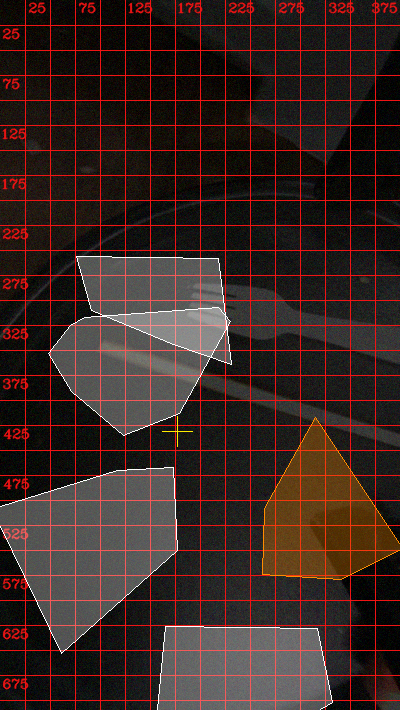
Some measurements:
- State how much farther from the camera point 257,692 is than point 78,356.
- Approx. 4.9 centimetres.
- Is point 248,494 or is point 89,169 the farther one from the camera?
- Point 248,494.
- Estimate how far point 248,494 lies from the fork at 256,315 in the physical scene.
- Approx. 11.1 centimetres.
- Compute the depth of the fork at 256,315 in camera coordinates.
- Approx. 20.4 centimetres.
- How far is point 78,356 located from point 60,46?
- Approx. 15.4 centimetres.
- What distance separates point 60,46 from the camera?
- Approx. 17.5 centimetres.
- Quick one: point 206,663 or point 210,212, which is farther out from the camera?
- Point 206,663.
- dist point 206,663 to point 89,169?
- Approx. 31.1 centimetres.
